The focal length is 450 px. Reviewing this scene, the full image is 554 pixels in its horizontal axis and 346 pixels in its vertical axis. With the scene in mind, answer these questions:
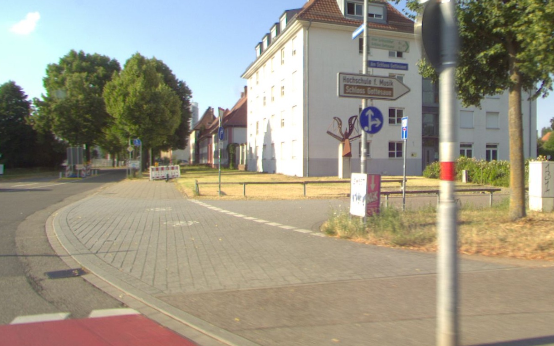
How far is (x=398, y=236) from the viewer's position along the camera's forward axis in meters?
8.16

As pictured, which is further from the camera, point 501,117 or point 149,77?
point 149,77

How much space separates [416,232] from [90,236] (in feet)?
21.6

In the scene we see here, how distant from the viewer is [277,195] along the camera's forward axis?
65.6 feet

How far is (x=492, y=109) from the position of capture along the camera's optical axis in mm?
38402

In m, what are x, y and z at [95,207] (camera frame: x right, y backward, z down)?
(-6.06, -16.07, 1.12)

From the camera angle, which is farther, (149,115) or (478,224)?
(149,115)

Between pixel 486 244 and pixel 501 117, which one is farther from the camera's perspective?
pixel 501 117

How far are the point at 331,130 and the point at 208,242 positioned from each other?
88.3 ft

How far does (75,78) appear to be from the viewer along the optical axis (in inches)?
2536

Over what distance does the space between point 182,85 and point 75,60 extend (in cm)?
1580

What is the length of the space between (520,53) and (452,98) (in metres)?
30.0

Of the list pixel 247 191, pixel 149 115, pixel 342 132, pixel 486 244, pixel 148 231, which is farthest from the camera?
pixel 149 115

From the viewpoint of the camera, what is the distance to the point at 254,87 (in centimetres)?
5288

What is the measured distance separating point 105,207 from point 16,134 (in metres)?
60.9

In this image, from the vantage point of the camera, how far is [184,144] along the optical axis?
73787 mm

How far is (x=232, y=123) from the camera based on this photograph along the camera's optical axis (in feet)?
241

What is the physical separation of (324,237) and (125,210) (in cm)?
821

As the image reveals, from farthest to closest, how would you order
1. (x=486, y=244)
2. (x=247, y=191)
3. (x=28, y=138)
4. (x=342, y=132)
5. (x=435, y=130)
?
(x=28, y=138) > (x=435, y=130) > (x=342, y=132) > (x=247, y=191) > (x=486, y=244)

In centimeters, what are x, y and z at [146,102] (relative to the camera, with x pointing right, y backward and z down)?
(-1153, -4184, -609)

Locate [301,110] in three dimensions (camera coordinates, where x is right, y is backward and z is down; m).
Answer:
(1.98, -34.60, -4.67)

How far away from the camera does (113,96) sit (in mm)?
42350

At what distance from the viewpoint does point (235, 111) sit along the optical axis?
78761 millimetres
